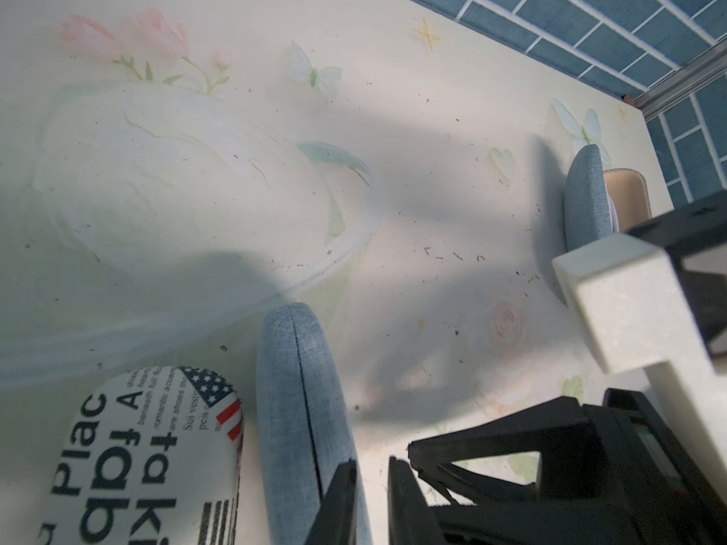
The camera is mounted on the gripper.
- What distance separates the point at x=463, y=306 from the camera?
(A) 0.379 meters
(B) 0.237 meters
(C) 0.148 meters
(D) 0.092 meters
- (B) 0.237 meters
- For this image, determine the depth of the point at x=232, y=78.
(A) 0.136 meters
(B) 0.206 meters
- (B) 0.206 meters
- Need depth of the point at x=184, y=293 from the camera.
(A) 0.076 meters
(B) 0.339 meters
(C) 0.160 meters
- (C) 0.160 meters
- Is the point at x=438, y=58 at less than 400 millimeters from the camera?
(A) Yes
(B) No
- (A) Yes
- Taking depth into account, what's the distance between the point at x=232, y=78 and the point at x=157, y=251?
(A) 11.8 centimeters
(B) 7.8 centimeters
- (A) 11.8 centimeters
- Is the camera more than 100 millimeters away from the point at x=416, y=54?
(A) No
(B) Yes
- (B) Yes
